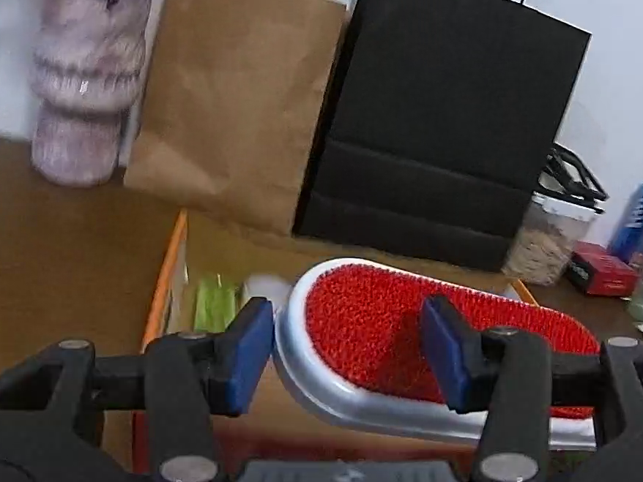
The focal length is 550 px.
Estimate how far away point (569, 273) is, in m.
0.724
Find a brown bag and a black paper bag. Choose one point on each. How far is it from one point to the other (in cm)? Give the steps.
Brown bag: pixel (242, 59), depth ≈ 58.1 cm
Black paper bag: pixel (453, 79), depth ≈ 56.4 cm
Difference in the image plane ≈ 22.9 cm
Depth difference = 58.1 − 56.4 = 1.7 cm
Distance = √(difference in the image plane² + depth difference²) = √(22.9² + 1.7²) = 23.0 cm
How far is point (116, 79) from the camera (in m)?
0.534
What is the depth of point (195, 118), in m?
0.595
